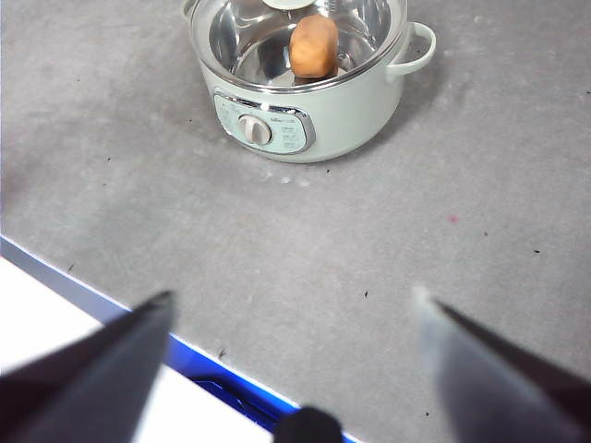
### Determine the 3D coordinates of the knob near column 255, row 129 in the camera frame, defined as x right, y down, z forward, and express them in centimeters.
(-5.1, -9.7, 44.6)

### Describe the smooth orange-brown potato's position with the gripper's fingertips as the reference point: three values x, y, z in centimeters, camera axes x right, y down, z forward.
(1.5, -24.2, 35.7)

